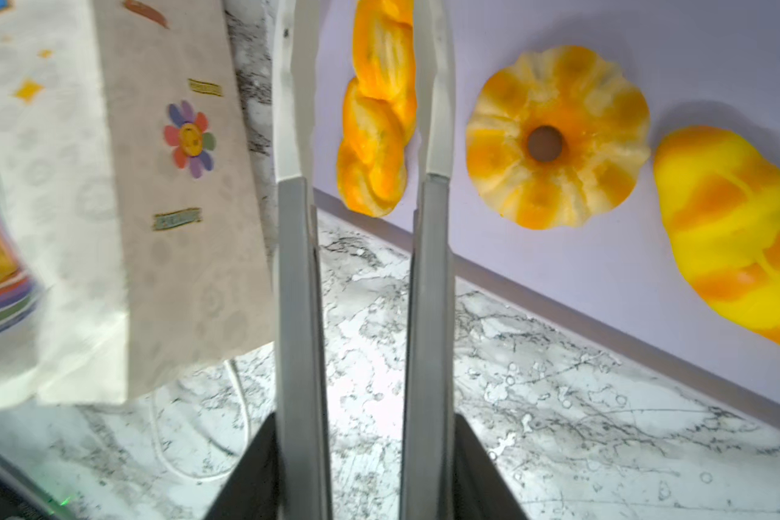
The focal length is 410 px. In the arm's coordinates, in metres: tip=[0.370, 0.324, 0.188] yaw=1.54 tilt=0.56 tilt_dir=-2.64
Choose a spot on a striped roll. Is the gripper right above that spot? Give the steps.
Striped roll: at (777, 259)
Going straight down, the gripper lands at: (365, 438)
Gap right in the picture ≈ 0.147 m
Gap up in the picture ≈ 0.029 m
Picture right, in the arm's axes = (cos(yaw), sin(yaw)) = (cos(1.54), sin(1.54)) = (0.031, 1.000)
Picture up, in the arm's axes = (-sin(yaw), cos(yaw)) = (-1.000, 0.031)
Move = gap right × picture right + gap up × picture up = 0.147 × (0.031, 1.000) + 0.029 × (-1.000, 0.031) = (-0.024, 0.148) m
New position = tip + move = (0.370, 0.324) + (-0.024, 0.148) = (0.346, 0.472) m
Length of the move = √((-0.024)² + 0.148²) = 0.150 m
Lined up (within 0.02 m)? 0.150 ≥ 0.02, so no
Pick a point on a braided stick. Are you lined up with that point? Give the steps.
Braided stick: at (381, 43)
Going straight down, the gripper lands at: (365, 438)
Gap right in the picture ≈ -0.035 m, after correcting for the viewing angle (in raw pixels, the point is right of the landing spot)
Gap up in the picture ≈ 0.142 m
Picture right, in the arm's axes = (cos(yaw), sin(yaw)) = (cos(1.54), sin(1.54)) = (0.031, 1.000)
Picture up, in the arm's axes = (-sin(yaw), cos(yaw)) = (-1.000, 0.031)
Move = gap right × picture right + gap up × picture up = -0.035 × (0.031, 1.000) + 0.142 × (-1.000, 0.031) = (-0.143, -0.031) m
New position = tip + move = (0.370, 0.324) + (-0.143, -0.031) = (0.227, 0.293) m
Length of the move = √((-0.143)² + (-0.031)²) = 0.146 m
Lined up (within 0.02 m)? 0.146 ≥ 0.02, so no
